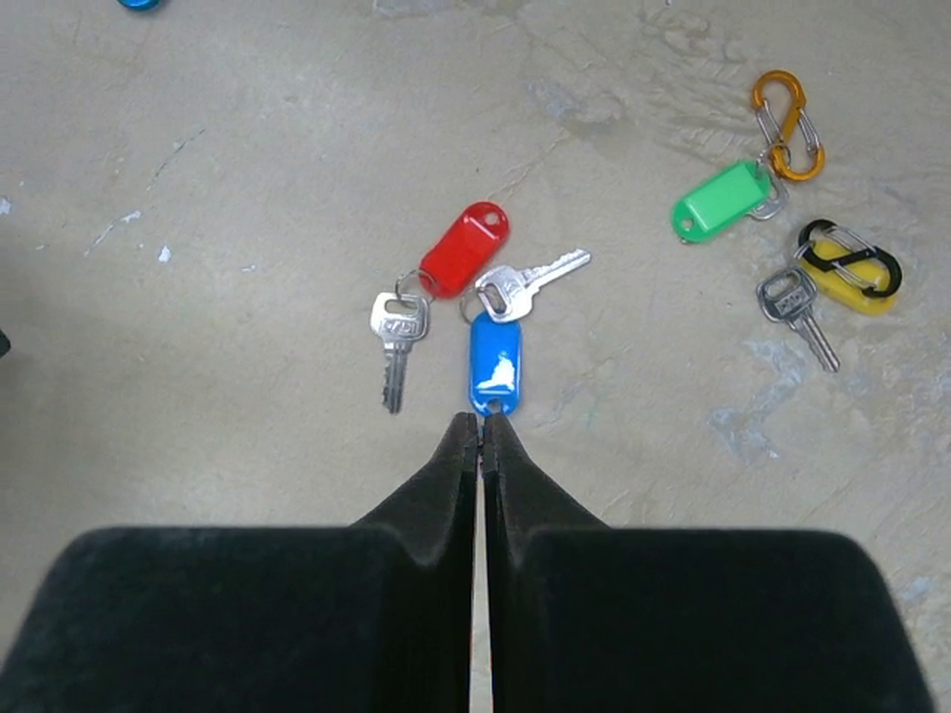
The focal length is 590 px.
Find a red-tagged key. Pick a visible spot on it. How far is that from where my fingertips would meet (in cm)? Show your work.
Where the fingertips would meet: at (480, 426), depth ≈ 15.0 cm
Red-tagged key: at (450, 266), depth ≈ 25.5 cm
Forward = object depth - fingertip depth = 25.5 - 15.0 = 10.5 cm
Right of the fingertips ≈ -1.4 cm
Down from the fingertips ≈ -5.8 cm
Total distance = √(forward² + right² + down²) = √(10.5² + (-1.4)² + (-5.8)²) = 12.1 cm
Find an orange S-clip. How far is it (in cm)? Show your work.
Position in the image: (777, 134)
Edges: (769, 71), (805, 179)
Span in pixels = √((805 - 769)² + (179 - 71)²) = 114 px
Physical span ≈ 5.2 cm
Distance from the camera = focal length × physical span / span in pixels = 590 × 5.2 / 114 = 26.9 cm
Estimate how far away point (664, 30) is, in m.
0.263
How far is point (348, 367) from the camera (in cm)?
25.8
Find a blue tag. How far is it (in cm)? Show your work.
Position in the image: (494, 342)
Edges: (470, 363), (519, 363)
Span in pixels = 519 - 470 = 49 px
Physical span ≈ 2.1 cm
Distance from the camera = focal length × physical span / span in pixels = 590 × 2.1 / 49 = 25.3 cm
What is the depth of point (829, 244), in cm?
26.2
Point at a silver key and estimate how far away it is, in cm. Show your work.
Position in the image: (401, 327)
Edges: (399, 296), (399, 410)
Span in pixels = 410 - 296 = 114 px
Physical span ≈ 5.1 cm
Distance from the camera = focal length × physical span / span in pixels = 590 × 5.1 / 114 = 26.4 cm
